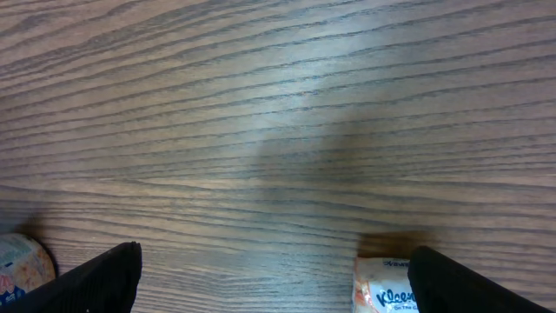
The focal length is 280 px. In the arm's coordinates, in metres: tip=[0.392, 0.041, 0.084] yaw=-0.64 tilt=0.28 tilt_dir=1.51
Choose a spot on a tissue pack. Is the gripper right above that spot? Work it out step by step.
Tissue pack: pixel (387, 291)
Going straight down, the gripper lands at: (298, 183)
Gap right in the image ≈ 0.052 m
Gap up in the image ≈ -0.048 m
Image right, in the arm's axes = (cos(yaw), sin(yaw)) = (cos(-0.64), sin(-0.64)) = (0.802, -0.597)
Image up, in the arm's axes = (-sin(yaw), cos(yaw)) = (0.597, 0.802)
Move = gap right × image right + gap up × image up = 0.052 × (0.802, -0.597) + (-0.048) × (0.597, 0.802) = (0.013, -0.070) m
New position = tip + move = (0.392, 0.041) + (0.013, -0.070) = (0.405, -0.029) m
Length of the move = √(0.013² + (-0.070)²) = 0.071 m
Lined up (within 0.02 m)? 0.071 ≥ 0.02, so no
